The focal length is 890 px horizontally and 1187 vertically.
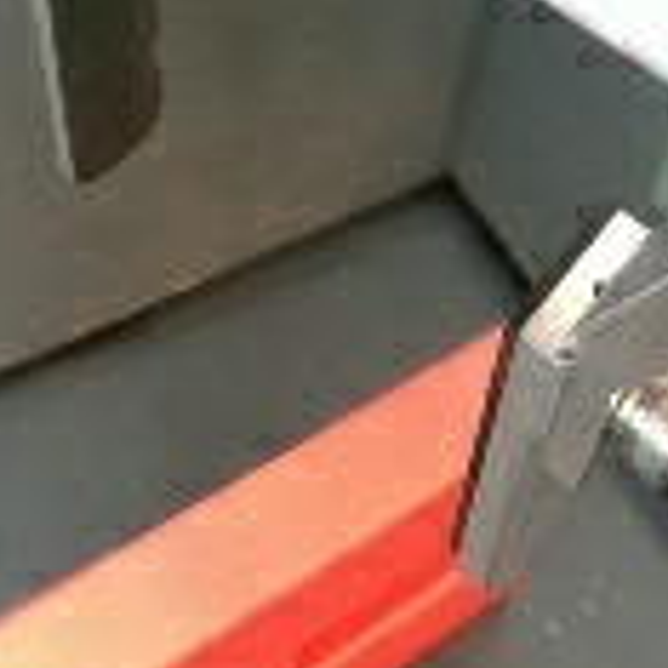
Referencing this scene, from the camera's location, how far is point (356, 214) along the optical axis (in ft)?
1.080

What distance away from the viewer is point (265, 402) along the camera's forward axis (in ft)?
0.946

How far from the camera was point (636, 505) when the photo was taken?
28.2 centimetres

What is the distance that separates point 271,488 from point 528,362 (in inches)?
3.18

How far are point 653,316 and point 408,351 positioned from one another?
19.4 cm

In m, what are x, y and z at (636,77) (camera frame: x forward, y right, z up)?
(0.313, 0.098, 0.062)

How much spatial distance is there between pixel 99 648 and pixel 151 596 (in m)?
0.013

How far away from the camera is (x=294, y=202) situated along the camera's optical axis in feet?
1.039

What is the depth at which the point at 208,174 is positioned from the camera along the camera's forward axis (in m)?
0.302

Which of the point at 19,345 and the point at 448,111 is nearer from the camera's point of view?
the point at 19,345

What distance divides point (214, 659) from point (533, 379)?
0.085m

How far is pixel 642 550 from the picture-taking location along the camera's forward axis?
27.3 cm

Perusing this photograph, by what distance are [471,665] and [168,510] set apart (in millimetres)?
94

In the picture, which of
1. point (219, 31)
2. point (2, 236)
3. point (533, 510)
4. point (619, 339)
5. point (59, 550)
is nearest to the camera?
point (619, 339)

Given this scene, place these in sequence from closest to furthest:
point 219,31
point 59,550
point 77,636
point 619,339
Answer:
1. point 619,339
2. point 77,636
3. point 59,550
4. point 219,31

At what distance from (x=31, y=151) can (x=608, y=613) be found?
0.663 ft

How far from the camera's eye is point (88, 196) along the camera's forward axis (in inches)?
11.19

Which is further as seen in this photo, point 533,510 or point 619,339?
point 533,510

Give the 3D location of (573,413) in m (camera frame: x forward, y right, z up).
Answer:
(0.125, 0.032, -0.008)

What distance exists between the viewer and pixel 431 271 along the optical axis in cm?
32.9

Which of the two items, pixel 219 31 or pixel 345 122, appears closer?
pixel 219 31

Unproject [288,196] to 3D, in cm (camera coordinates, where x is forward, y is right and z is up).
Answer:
(31.6, -1.6, 3.5)

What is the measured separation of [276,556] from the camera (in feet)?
0.599
